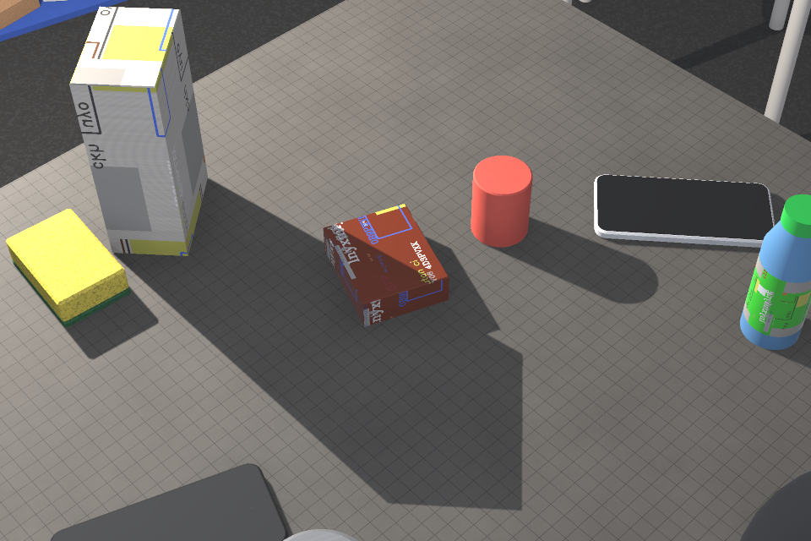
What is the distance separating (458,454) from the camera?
887 millimetres

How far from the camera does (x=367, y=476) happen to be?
0.875m

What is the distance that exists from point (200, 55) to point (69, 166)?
140.9 cm

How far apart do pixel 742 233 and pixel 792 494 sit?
25.1 centimetres

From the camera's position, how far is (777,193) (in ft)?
3.484

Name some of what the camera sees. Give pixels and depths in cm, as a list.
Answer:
- sponge [68, 267]: 97.1 cm
- cylinder [501, 200]: 98.3 cm

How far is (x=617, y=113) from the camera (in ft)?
3.717

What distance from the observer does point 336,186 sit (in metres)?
1.072

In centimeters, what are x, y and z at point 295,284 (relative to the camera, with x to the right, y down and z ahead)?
(-8.6, 1.1, 99.6)

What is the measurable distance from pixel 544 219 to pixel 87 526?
43.7cm

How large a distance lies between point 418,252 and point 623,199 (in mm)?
188

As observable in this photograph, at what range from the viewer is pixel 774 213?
1046 mm

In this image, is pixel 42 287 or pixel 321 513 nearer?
pixel 321 513

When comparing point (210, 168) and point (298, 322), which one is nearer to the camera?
point (298, 322)

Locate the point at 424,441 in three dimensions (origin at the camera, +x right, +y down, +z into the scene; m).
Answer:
(0.013, 0.120, 0.895)

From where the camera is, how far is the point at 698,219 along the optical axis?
3.381 ft

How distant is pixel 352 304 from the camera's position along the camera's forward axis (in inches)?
38.65
